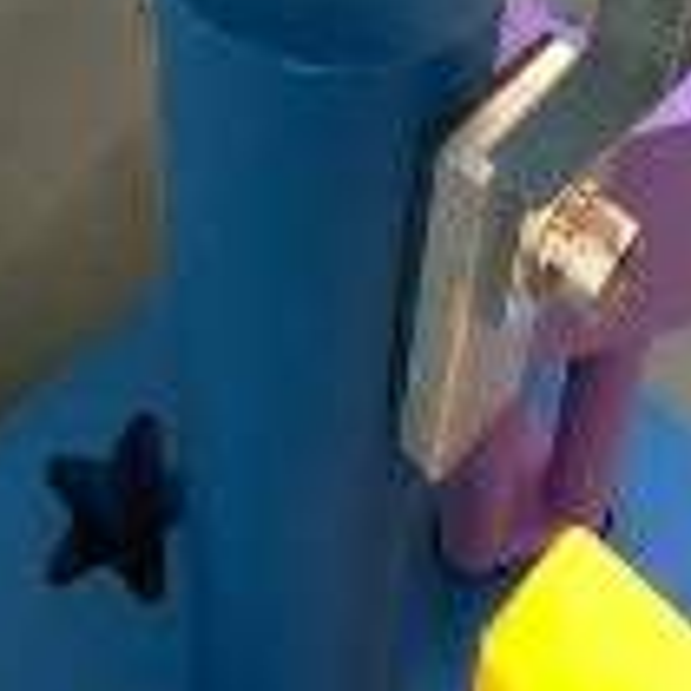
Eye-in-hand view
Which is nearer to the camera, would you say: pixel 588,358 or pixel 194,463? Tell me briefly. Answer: That would be pixel 194,463.
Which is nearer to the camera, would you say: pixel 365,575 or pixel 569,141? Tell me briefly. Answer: That would be pixel 569,141.
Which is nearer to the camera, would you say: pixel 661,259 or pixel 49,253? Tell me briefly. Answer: That would be pixel 661,259.
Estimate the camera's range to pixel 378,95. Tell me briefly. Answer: It's roughly 117 mm from the lens.
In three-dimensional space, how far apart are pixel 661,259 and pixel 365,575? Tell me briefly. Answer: About 70 mm, straight-line.
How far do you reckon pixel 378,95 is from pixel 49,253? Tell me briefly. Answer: Just about 242 mm.
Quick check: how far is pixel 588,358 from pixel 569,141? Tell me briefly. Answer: Roughly 107 mm.
